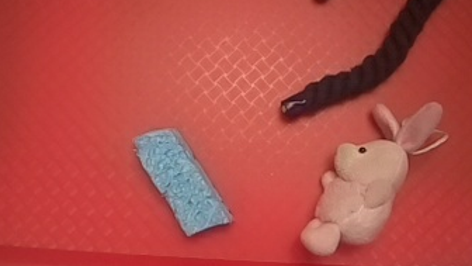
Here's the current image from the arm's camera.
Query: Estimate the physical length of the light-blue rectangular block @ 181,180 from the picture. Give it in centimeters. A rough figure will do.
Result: Roughly 7 centimeters
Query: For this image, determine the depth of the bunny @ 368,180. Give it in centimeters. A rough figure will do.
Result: Roughly 26 centimeters
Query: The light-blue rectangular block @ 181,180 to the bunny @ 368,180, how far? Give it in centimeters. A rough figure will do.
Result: Roughly 11 centimeters
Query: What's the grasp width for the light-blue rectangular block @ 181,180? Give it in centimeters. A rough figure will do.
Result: Roughly 3 centimeters
